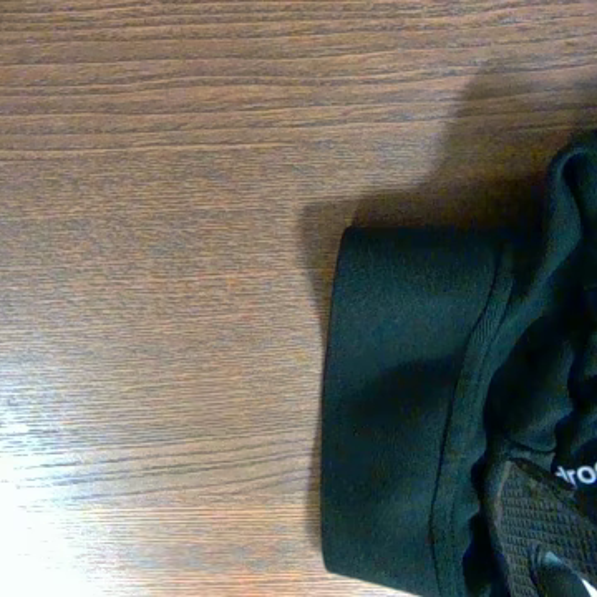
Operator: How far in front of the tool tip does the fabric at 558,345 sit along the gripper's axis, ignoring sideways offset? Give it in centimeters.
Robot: 11.0 centimeters.
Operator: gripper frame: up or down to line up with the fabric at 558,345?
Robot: Down.
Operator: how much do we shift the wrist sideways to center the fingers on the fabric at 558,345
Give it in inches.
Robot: Right by 4.9 inches.
